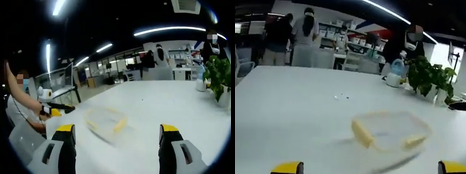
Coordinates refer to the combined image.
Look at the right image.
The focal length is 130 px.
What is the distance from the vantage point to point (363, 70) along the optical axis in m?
2.866

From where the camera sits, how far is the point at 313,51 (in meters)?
1.357

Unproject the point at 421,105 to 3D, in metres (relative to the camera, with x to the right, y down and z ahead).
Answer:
(0.398, 0.100, 0.659)

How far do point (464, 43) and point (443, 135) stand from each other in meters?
6.029

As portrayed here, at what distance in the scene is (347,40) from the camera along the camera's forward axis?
4.765 meters

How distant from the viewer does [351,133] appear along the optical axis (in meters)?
0.316

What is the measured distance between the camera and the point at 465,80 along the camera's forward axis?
3.876m

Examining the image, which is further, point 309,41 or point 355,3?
point 355,3

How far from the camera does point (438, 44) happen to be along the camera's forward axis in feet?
15.934

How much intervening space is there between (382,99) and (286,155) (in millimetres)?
507

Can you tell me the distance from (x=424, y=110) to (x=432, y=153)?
1.175 feet

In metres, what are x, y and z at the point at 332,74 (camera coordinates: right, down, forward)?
(-0.128, -0.089, 0.941)

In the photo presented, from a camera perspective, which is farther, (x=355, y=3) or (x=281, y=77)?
(x=355, y=3)

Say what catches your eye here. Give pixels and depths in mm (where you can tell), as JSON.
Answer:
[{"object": "white jug", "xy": [394, 78], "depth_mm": 941}, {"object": "clear plastic food container", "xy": [389, 131]}, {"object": "white table", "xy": [286, 113], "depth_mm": 345}, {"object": "potted plant", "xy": [429, 78], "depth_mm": 702}]

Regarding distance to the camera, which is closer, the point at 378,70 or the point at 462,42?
the point at 378,70

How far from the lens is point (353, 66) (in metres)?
2.979

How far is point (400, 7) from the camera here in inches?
141.81

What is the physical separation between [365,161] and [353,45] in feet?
17.207
